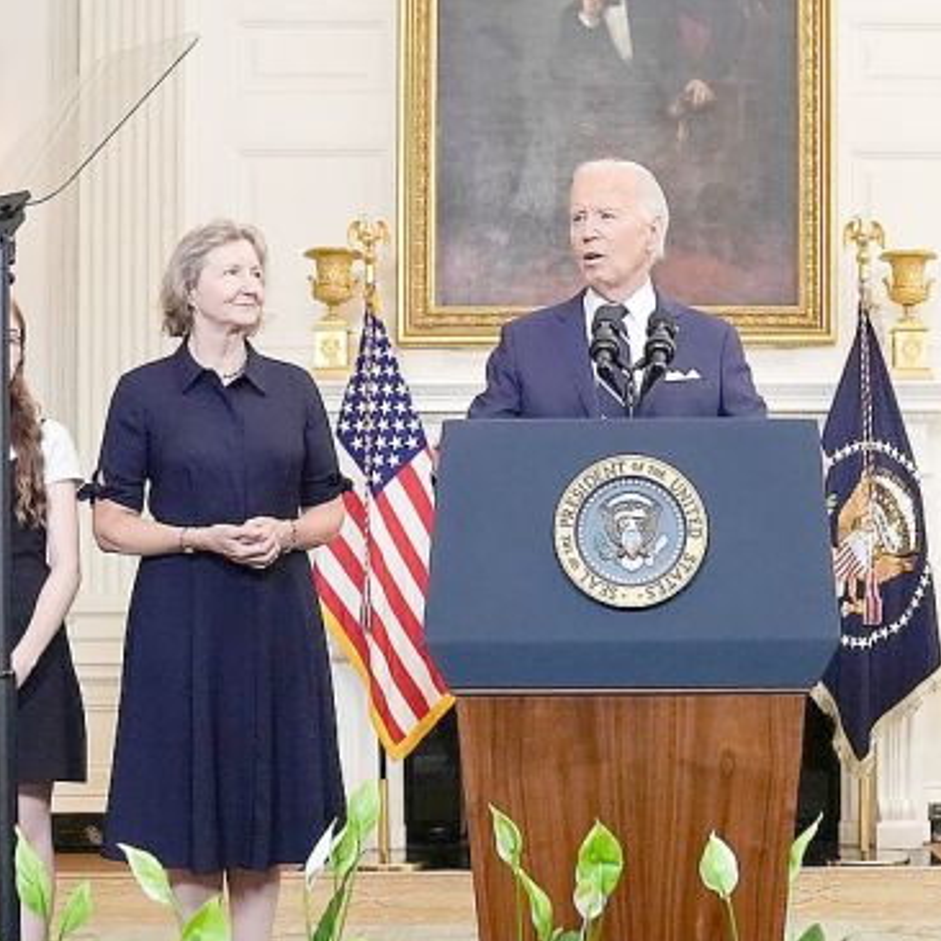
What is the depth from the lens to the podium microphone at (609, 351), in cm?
283.3
